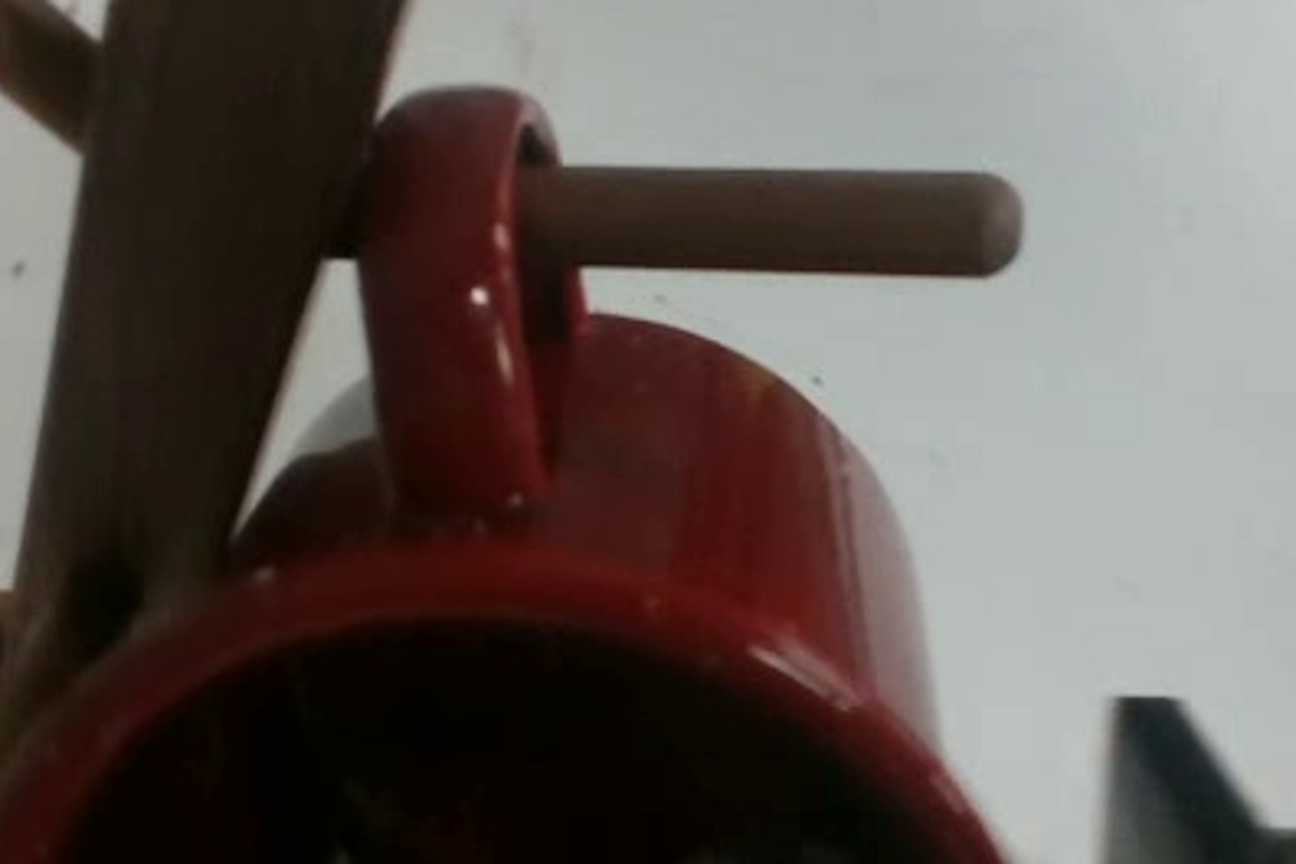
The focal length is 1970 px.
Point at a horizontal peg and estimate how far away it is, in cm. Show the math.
Location: (767, 217)
Endpoints: (528, 222), (1022, 222)
Apparent size = 1022 − 528 = 494 px
Actual size ≈ 4.3 cm
Distance from the camera = focal length × actual size / apparent size = 1970 × 4.3 / 494 = 17.1 cm
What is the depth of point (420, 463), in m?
0.16
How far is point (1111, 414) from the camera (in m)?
0.58
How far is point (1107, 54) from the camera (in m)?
0.65
